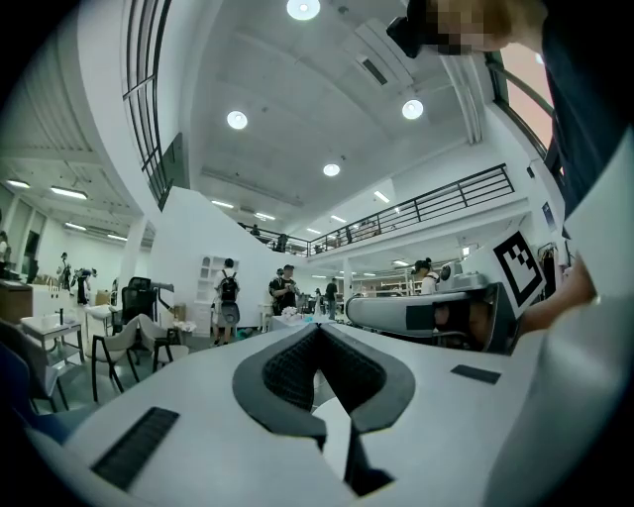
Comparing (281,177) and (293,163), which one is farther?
(281,177)

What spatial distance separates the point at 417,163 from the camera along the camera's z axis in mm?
3968

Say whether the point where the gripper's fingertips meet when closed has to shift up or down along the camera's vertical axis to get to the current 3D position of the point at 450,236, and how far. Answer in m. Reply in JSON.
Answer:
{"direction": "up", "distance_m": 0.419}

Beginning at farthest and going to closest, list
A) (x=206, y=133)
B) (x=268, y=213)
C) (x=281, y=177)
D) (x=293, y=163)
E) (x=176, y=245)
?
(x=268, y=213), (x=281, y=177), (x=293, y=163), (x=206, y=133), (x=176, y=245)

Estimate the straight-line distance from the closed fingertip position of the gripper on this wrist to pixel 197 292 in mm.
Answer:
4325

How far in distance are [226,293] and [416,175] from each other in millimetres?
6217

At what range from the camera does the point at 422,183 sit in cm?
389.1

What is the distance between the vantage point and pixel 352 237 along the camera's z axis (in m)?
6.15

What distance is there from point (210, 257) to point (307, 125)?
16.325 ft

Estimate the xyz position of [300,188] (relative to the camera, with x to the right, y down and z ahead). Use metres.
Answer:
(-0.782, -3.021, 7.084)

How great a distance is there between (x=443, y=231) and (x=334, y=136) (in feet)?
14.86

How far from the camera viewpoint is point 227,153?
15.750ft

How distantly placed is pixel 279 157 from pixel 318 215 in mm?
3759

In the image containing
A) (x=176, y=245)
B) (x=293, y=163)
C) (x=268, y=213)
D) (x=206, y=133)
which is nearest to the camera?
(x=176, y=245)

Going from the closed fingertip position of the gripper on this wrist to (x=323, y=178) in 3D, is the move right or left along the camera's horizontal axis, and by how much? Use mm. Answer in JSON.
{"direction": "right", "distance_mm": 309}

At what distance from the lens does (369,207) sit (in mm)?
7813

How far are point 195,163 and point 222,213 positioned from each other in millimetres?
3207

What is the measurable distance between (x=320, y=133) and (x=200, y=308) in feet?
20.27

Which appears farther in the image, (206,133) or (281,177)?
(281,177)

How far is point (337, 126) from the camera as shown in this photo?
405.2cm

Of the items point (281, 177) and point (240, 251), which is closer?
point (240, 251)

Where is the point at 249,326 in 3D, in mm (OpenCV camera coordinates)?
(-1935, 2216, 3821)

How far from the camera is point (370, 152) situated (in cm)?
490.9

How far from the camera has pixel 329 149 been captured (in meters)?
4.94

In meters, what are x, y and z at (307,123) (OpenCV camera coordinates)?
(-0.285, -4.074, 3.975)

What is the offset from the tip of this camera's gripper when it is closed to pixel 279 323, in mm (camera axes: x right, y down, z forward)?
(-527, 996, 1855)

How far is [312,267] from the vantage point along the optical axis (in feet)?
24.48
